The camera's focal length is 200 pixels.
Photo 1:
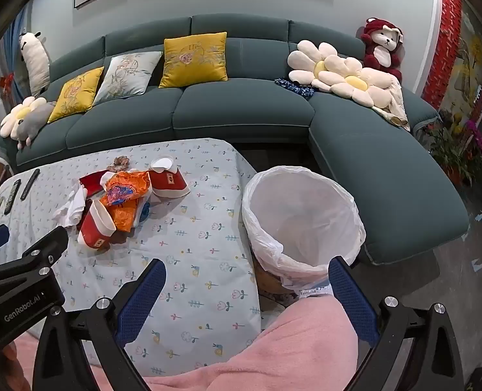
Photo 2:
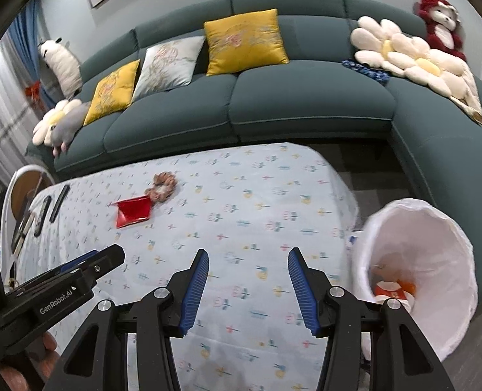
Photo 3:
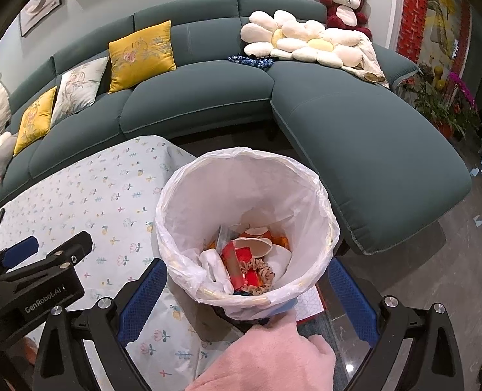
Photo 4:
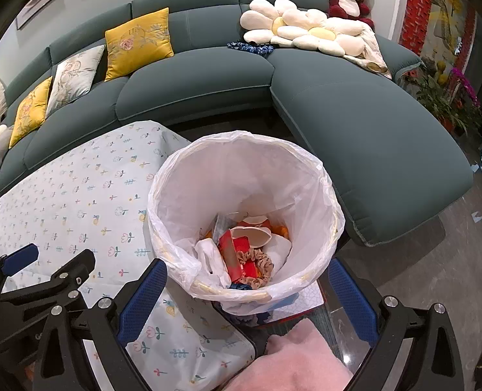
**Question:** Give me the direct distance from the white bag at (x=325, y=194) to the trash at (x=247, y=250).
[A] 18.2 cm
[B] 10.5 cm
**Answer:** A

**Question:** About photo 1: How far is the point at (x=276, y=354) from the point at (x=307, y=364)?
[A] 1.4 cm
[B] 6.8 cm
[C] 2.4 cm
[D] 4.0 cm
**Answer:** D

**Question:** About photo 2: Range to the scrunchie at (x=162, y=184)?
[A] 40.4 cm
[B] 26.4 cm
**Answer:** A

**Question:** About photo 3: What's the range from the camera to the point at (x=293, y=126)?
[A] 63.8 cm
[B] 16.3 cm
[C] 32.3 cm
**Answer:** A

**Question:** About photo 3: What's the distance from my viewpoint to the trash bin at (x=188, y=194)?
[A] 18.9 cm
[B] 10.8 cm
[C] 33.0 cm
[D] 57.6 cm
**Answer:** C

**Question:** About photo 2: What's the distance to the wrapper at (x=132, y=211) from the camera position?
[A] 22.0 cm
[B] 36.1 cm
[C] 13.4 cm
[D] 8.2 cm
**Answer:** B

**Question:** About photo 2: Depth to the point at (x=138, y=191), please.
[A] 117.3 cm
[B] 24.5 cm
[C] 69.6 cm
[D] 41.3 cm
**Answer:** D

